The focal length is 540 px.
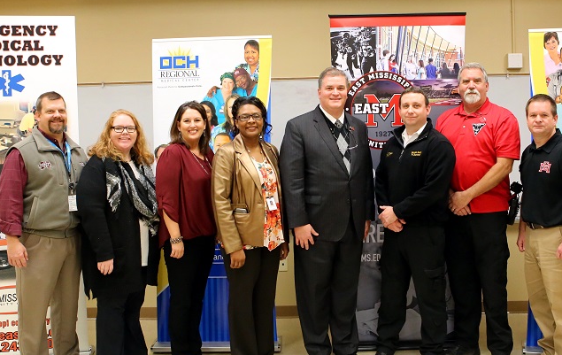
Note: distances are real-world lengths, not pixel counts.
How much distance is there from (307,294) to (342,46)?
163 cm

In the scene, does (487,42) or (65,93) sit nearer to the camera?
(65,93)

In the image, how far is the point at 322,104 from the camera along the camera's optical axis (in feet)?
10.7

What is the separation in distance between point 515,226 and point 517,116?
0.94m

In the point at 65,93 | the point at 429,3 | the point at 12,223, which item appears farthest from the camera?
the point at 429,3

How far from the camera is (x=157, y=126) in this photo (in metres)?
3.66

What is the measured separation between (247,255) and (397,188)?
38.8 inches

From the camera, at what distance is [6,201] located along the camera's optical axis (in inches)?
120

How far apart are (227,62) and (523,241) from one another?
7.30 ft

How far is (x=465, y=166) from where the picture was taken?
10.7ft

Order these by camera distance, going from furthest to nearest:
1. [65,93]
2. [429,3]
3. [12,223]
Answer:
[429,3], [65,93], [12,223]

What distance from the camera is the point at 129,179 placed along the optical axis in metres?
3.15

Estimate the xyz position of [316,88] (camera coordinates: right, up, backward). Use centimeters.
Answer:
(30, 75, -448)

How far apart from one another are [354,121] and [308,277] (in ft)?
3.27

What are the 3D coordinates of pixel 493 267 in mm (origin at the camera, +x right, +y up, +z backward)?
(1305, -554, -3254)

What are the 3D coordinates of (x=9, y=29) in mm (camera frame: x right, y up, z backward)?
(-1766, 963, -3539)

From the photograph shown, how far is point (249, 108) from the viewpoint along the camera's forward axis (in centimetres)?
304

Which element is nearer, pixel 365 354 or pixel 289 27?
pixel 365 354

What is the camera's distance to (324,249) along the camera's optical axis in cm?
322

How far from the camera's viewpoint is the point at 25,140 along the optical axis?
317 cm

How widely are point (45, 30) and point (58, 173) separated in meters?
1.04

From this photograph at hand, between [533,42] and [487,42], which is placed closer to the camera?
[533,42]

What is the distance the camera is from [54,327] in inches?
135
